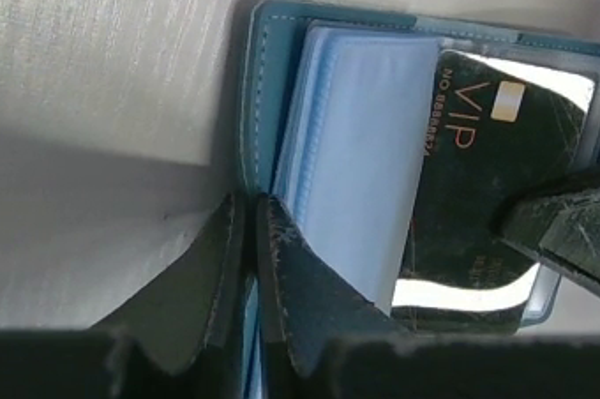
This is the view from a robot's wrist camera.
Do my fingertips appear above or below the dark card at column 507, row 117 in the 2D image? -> below
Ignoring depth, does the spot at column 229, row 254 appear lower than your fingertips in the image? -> yes
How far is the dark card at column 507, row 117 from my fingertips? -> 90 mm
